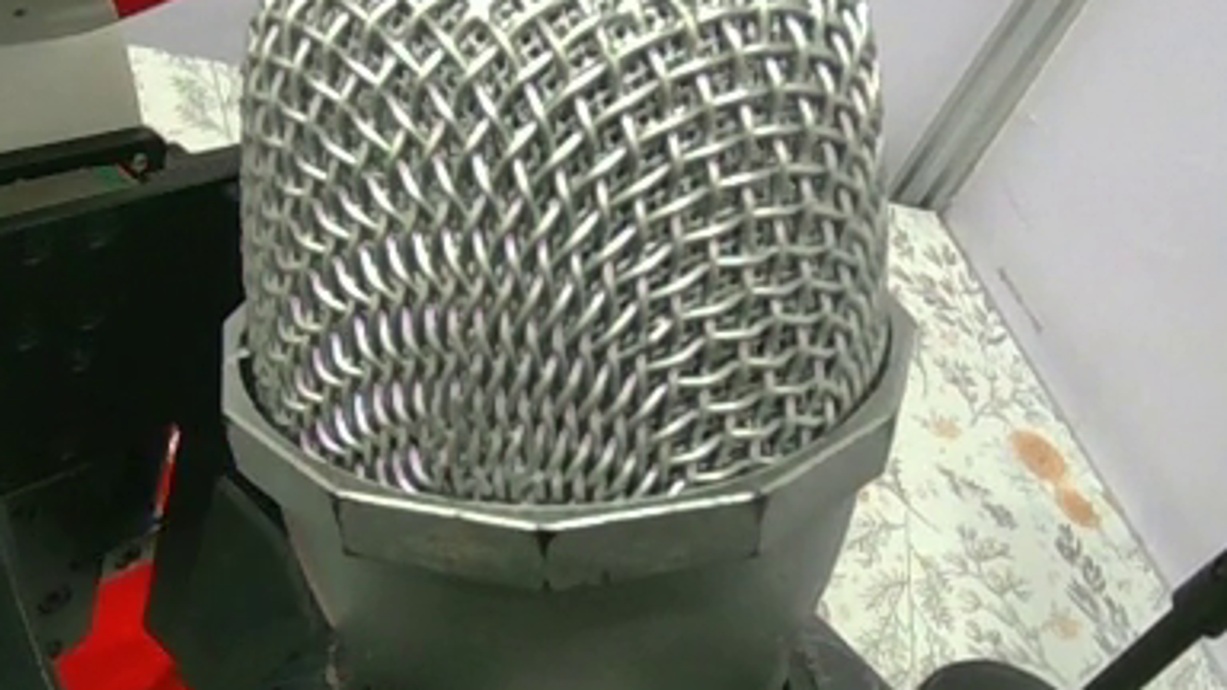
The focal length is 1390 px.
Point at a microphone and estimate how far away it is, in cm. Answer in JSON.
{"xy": [573, 337], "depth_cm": 8.7}
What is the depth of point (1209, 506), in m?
0.786
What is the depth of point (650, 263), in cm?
8.6
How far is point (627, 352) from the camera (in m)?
0.088
